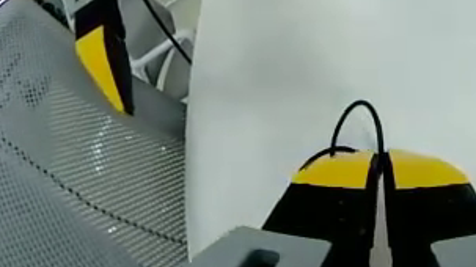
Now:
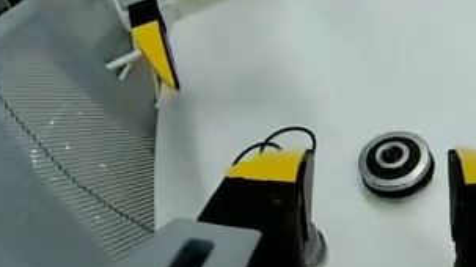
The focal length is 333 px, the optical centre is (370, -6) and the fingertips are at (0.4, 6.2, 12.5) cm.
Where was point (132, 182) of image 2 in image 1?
[160, 197]
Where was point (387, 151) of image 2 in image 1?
out of view
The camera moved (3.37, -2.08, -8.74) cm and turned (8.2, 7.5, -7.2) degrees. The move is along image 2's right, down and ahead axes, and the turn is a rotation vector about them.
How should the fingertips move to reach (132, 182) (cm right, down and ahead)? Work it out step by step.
In image 1: (160, 197)
Lens distortion: noticeable, but triangulation still works here
With the camera's turn undone = (160, 197) rotated by (-8.2, -7.5, 7.2) degrees = (31, 259)
Shift in x = 31 − 132 = -101 px
Pixels from centre = 31 − 370 = -339 px
Depth = (focal length × move right − pixels from centre × move ahead) / shift = (333 × 3.37 − (-339) × (-8.74)) / (-101) = (1122.21 − 2962.86) / (-101) = -1840.65 / (-101) = 18.2 cm
Right of the camera ≈ -18.9 cm
Down from the camera ≈ 15.0 cm
From the fingertips = (right, down, depth) − fingertips = (-18.9, 15.0, 18.2) − (0.4, 6.2, 12.5) = (-19.3, 8.8, 5.7) cm
Between the fingers? no
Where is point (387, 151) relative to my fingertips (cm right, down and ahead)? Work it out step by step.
In image 1: out of view, so can't triangulate
Depth by eye ≈ 17.5 cm
Right of the camera ≈ 1.0 cm
Down from the camera ≈ 8.9 cm
From the fingertips = (right, down, depth) − fingertips = (1.0, 8.9, 17.5) − (0.4, 6.2, 12.5) = (0.6, 2.7, 5.0) cm
Between the fingers? no
